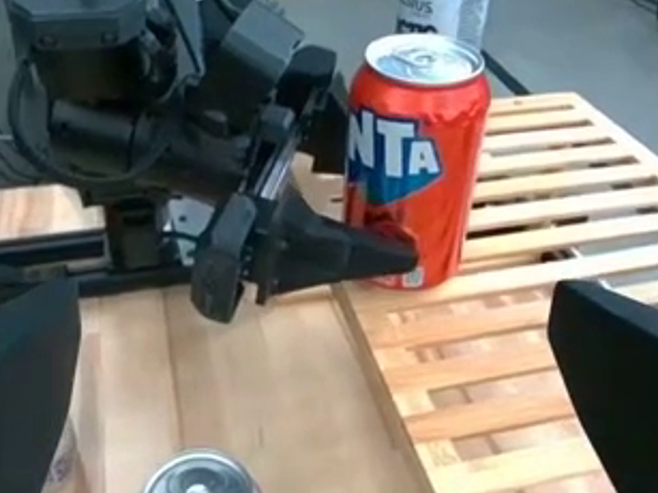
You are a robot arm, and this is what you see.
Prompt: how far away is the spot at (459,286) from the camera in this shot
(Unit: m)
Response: 0.384

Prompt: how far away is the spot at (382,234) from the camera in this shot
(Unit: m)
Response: 0.355

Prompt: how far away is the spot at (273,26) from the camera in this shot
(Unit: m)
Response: 0.334

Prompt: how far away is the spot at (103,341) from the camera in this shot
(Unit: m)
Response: 0.561

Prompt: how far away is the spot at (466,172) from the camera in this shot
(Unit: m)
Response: 0.338

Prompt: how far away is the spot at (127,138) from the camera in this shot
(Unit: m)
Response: 0.349

